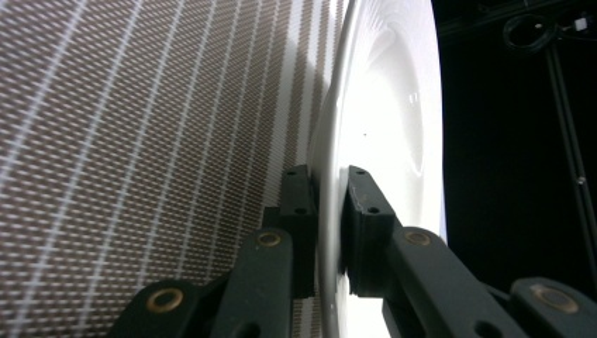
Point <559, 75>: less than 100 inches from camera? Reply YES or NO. YES
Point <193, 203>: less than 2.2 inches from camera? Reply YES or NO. NO
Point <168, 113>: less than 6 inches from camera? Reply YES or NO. YES
